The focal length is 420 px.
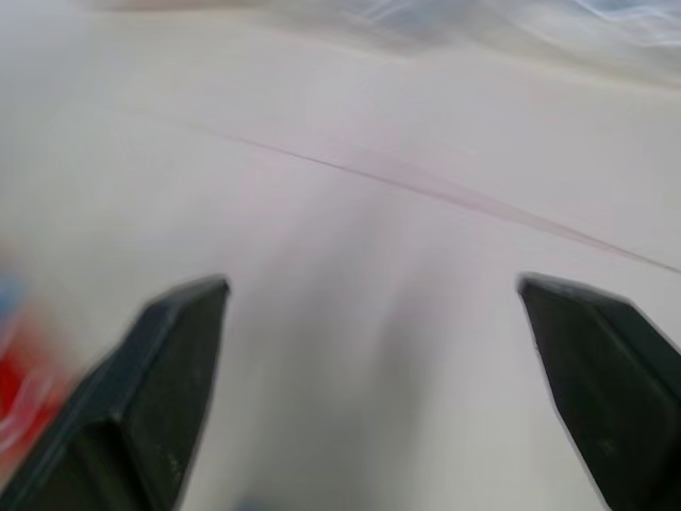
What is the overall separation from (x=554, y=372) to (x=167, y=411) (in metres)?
0.073

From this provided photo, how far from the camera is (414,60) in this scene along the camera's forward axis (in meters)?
0.319

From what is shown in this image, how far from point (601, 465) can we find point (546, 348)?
0.024 meters

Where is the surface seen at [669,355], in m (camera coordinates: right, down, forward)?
(0.049, 0.015, 0.061)

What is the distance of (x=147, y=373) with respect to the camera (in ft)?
0.198

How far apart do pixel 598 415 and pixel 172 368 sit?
72 mm

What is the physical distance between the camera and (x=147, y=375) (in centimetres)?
6.0

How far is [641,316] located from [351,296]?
0.477ft

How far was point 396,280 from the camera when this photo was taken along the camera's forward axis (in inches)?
8.26

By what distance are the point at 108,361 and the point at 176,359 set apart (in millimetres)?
10

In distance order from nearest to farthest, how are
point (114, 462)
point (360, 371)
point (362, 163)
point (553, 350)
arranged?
point (114, 462), point (553, 350), point (360, 371), point (362, 163)

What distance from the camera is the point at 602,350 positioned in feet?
0.227

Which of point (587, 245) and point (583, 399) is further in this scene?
point (587, 245)

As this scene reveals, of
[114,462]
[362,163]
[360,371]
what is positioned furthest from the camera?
[362,163]

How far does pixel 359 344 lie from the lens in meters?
0.192

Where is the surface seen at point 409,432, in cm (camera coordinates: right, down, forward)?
(2.9, 7.0, 16.4)

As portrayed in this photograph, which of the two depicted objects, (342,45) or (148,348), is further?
(342,45)

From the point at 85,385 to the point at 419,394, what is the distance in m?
0.139

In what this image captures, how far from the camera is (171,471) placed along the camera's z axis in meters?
0.067

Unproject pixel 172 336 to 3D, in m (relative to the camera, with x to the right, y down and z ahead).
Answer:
(-0.026, 0.013, 0.068)

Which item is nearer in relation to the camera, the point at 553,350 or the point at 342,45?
the point at 553,350

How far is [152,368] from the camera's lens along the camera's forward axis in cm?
6.2

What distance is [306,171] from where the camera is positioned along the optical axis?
0.262 meters
